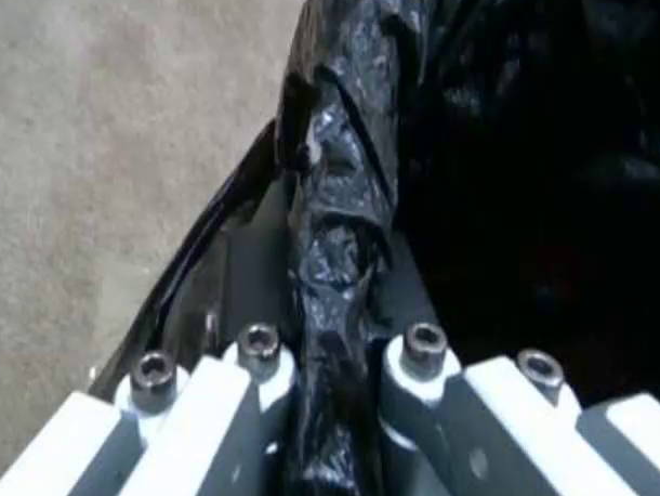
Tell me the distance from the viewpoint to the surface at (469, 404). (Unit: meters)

Roughly 0.080 meters.

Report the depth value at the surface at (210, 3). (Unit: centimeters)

Its depth is about 85.2 centimeters.

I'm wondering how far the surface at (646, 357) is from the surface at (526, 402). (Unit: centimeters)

~19.0 centimeters

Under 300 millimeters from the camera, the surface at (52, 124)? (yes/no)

no

